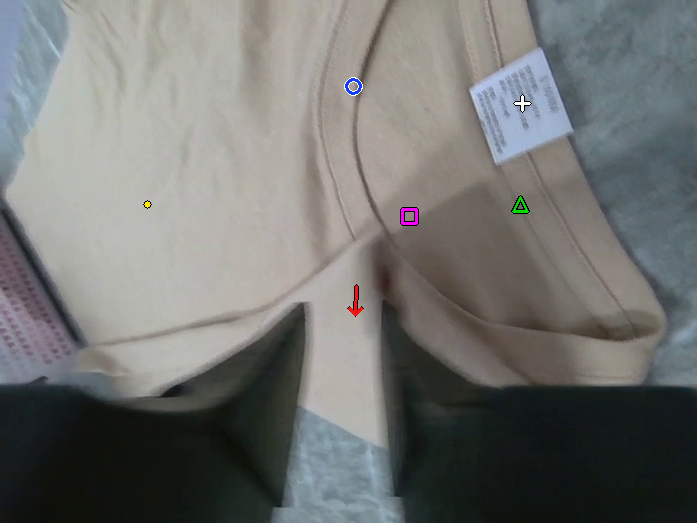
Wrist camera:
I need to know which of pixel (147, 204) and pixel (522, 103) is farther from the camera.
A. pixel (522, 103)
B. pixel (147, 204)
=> B
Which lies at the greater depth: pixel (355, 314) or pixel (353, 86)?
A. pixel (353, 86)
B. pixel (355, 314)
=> B
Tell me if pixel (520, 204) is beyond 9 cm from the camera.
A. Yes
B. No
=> A
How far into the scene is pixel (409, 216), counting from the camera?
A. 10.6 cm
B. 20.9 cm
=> B
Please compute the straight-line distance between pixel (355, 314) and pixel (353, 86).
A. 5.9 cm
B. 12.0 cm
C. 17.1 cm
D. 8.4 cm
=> B
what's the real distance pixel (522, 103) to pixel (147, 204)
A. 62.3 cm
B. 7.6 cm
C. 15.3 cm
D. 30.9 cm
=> D
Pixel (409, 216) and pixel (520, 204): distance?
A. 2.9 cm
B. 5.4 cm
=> B
